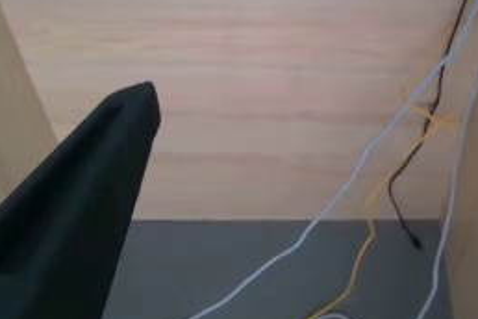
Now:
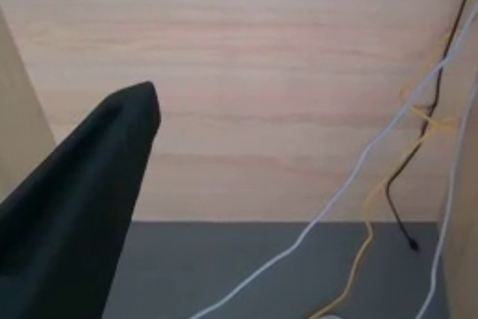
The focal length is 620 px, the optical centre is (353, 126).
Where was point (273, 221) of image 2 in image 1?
[275, 219]
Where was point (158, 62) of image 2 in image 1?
[160, 61]
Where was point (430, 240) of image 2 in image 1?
[433, 238]
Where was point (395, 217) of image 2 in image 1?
[397, 215]
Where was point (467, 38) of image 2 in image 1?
[469, 35]
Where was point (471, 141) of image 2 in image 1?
[473, 139]
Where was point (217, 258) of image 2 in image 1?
[220, 257]
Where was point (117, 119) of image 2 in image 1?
on the gripper
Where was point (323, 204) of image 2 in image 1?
[325, 203]
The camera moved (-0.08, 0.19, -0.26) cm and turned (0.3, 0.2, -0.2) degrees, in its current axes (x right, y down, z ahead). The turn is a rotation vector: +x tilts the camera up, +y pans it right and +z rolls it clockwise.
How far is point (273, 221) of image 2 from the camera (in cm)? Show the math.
Same point in image 1: (275, 219)
Lens distortion: small
Without the rotation = (275, 219) rotated by (-0.3, -0.2, 0.2) degrees = (272, 222)
Disparity in x = 272 - 273 = -1 px, too small to triangulate
Estimated depth ≈ 136.1 cm
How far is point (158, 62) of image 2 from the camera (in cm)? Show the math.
Same point in image 1: (160, 61)
Lens distortion: small
Without the rotation = (160, 61) rotated by (-0.3, -0.2, 0.2) degrees = (158, 64)
Disparity in y = 64 - 62 = 2 px, too small to triangulate
Estimated depth ≈ 103.6 cm
